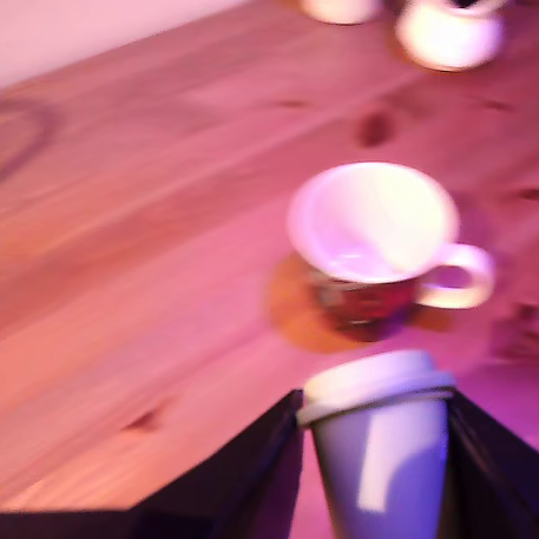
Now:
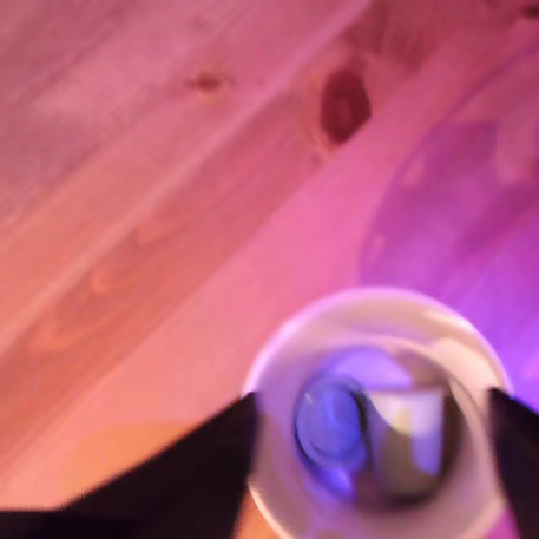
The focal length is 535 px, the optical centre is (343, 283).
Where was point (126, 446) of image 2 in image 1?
[195, 278]
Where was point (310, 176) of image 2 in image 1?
[346, 160]
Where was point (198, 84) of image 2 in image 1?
[284, 103]
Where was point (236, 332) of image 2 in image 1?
[281, 230]
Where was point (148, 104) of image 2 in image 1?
[253, 108]
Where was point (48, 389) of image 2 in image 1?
[151, 240]
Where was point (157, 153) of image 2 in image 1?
[253, 133]
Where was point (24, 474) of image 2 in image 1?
[121, 282]
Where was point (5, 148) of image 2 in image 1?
[157, 113]
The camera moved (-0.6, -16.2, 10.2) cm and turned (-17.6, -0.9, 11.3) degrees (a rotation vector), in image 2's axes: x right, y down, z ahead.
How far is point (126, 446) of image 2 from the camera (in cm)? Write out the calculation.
Match in image 1: (195, 278)
Lens distortion: small
Without the rotation = (195, 278) rotated by (17.6, 0.9, -11.3) degrees = (183, 140)
Disparity in y = 140 - 446 = -306 px
Pixels from centre = 140 - 283 = -143 px
Depth = (focal length * move down - pixels from centre * move ahead) / disparity = (535 * (-16.2) - (-143) * 10.2) / (-306) = (-8667 - (-1458.6)) / (-306) = -7208.4 / (-306) = 23.6 cm
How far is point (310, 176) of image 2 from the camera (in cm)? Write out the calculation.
Match in image 1: (346, 160)
Lens distortion: small
Without the rotation = (346, 160) rotated by (17.6, 0.9, -11.3) degrees = (310, -30)
Disparity in y = -30 - 176 = -206 px
Pixels from centre = -30 - 283 = -313 px
Depth = (focal length * move down - pixels from centre * move ahead) / disparity = (535 * (-16.2) - (-313) * 10.2) / (-206) = (-8667 - (-3192.6)) / (-206) = -5474.4 / (-206) = 26.6 cm
